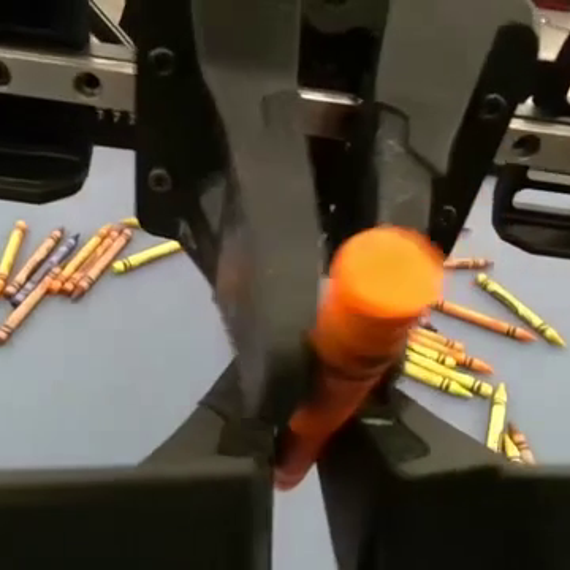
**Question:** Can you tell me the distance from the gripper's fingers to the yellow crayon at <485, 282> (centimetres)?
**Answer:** 42.2 centimetres away.

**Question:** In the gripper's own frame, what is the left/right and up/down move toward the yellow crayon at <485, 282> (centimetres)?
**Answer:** The alignment correction needed for the yellow crayon at <485, 282> in gripper coordinates is 21.6 centimetres to the right and 11.0 centimetres down.

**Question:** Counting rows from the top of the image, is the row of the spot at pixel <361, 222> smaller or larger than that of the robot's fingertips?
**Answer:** The row number is smaller for the spot at pixel <361, 222>.

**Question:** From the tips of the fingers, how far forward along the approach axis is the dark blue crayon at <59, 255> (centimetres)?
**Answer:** Looks like 31.6 centimetres.

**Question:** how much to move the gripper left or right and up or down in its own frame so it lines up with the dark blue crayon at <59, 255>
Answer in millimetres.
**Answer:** Move the gripper 161 millimetres to the left and 75 millimetres down.

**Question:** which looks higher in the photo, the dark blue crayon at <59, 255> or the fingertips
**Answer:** The dark blue crayon at <59, 255> is higher in the photo.

